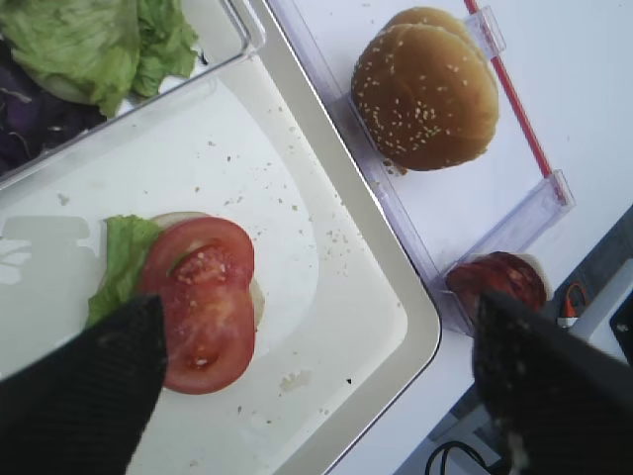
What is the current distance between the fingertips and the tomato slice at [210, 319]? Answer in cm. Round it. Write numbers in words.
Fifteen centimetres.
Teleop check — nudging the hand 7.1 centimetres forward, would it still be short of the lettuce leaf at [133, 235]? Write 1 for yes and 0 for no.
1
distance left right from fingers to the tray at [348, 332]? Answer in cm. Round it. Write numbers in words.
Right two centimetres.
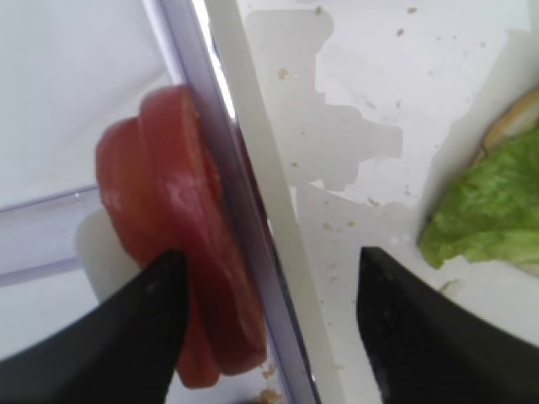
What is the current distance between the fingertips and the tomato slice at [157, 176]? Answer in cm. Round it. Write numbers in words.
Four centimetres.
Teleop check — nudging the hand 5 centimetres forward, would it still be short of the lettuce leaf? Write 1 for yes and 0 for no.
0
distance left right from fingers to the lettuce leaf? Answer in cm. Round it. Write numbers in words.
Right eight centimetres.
